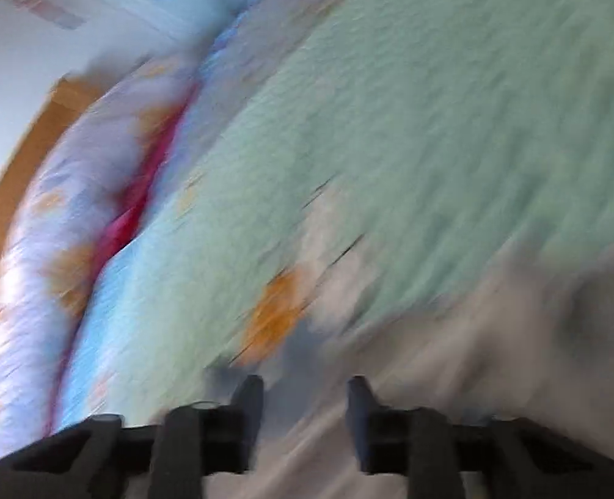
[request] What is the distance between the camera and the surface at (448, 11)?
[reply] 18.5 cm
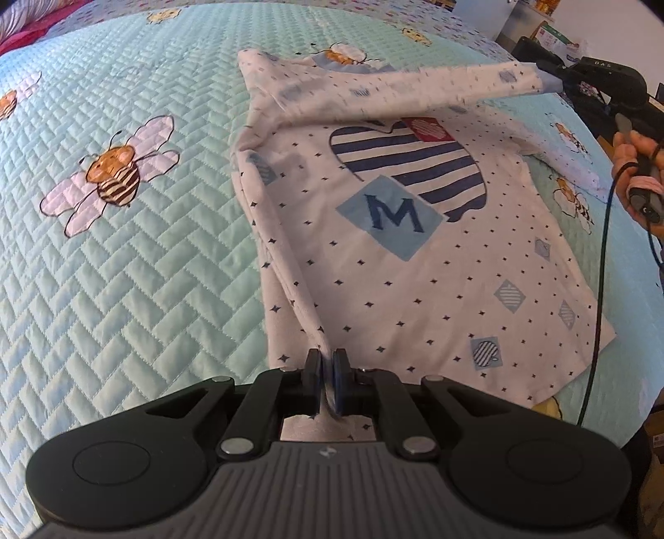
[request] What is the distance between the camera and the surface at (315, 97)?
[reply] 26.8 cm
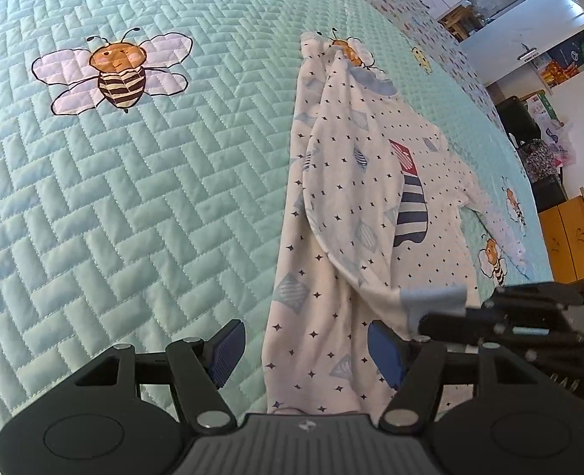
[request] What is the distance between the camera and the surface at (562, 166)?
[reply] 157.0 cm
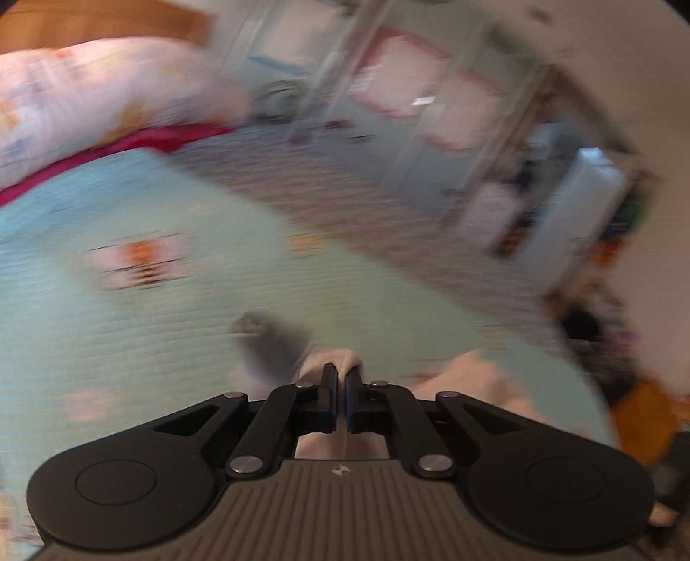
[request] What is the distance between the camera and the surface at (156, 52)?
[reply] 58.5 cm
